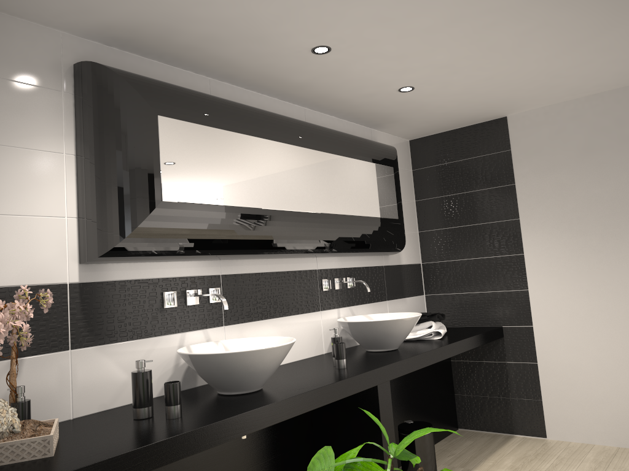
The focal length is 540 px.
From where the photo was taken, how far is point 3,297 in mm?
2099

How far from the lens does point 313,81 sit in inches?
130

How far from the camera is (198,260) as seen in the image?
9.29 feet

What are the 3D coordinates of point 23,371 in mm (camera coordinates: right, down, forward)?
(-1131, 601, 2118)

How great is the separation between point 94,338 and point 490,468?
2720 mm

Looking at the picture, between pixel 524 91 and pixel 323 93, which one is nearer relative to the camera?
pixel 323 93

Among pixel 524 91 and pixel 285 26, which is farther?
pixel 524 91

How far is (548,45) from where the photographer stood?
303cm

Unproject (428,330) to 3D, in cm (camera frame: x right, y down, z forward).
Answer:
(82, 81, 391)

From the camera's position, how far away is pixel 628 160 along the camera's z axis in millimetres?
3857

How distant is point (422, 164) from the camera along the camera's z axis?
485cm

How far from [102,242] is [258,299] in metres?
1.11

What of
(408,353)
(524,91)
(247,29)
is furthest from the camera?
(524,91)

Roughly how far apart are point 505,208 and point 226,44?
2.71 m

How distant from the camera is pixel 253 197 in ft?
9.45

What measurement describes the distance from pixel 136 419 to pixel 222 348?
2.30 ft

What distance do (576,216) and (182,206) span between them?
2.98m

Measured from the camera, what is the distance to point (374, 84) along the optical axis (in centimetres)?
343

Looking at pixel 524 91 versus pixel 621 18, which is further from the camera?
pixel 524 91

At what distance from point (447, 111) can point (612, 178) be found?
1265 mm

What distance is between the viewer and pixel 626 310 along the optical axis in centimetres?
383

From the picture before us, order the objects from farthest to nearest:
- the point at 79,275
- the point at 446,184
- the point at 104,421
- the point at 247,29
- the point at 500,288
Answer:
the point at 446,184
the point at 500,288
the point at 247,29
the point at 79,275
the point at 104,421

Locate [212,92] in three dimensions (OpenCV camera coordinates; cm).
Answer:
(-58, -72, 311)
